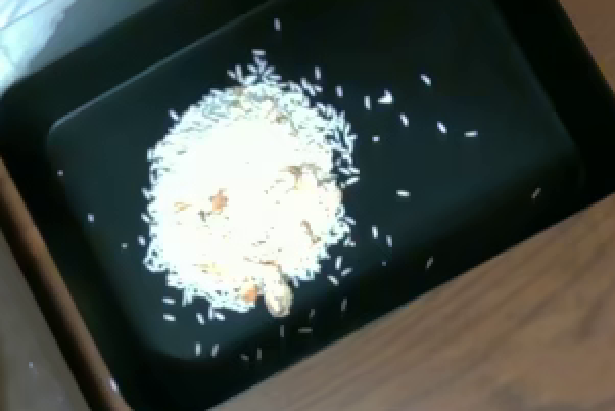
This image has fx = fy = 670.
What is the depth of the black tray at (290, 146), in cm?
33.1
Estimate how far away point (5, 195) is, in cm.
36.3
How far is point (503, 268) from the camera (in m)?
0.342
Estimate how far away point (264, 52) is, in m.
0.355
